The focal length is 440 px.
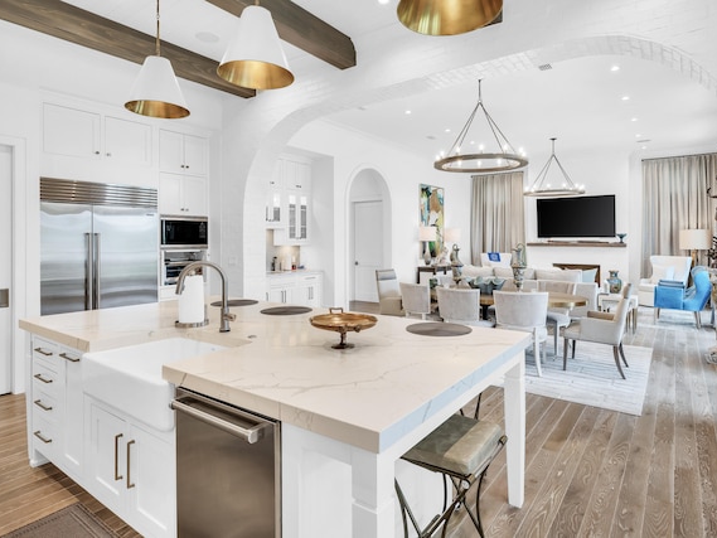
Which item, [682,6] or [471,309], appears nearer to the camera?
[682,6]

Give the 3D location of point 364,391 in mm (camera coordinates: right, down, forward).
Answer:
(20, 363, 1291)

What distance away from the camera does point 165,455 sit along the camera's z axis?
5.47 ft

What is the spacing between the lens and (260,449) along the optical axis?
129 cm

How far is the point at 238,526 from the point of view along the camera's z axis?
1.39m

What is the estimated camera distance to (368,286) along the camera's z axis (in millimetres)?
9240

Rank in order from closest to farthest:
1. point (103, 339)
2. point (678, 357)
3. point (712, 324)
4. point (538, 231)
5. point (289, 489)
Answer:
point (289, 489) < point (103, 339) < point (678, 357) < point (712, 324) < point (538, 231)

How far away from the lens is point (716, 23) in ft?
8.10

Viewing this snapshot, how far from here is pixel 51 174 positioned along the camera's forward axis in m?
4.12

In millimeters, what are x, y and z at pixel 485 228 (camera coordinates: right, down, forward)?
(3154, -996, 10673)

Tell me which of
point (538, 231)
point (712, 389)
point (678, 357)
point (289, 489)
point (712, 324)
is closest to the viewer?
point (289, 489)

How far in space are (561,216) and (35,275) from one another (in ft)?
30.5

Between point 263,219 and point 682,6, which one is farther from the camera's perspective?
point 263,219

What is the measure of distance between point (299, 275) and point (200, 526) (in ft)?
17.7

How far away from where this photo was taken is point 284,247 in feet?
24.0

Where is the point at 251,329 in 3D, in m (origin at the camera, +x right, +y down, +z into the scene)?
(-0.54, 0.31, 2.21)

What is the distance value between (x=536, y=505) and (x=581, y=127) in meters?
6.57

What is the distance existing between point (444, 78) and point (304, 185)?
12.8 ft

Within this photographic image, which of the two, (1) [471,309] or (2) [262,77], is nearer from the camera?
(2) [262,77]

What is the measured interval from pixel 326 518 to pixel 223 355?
0.71 m

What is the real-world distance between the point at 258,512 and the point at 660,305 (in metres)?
7.33

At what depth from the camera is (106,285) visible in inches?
173

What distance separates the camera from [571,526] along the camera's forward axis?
2009 mm
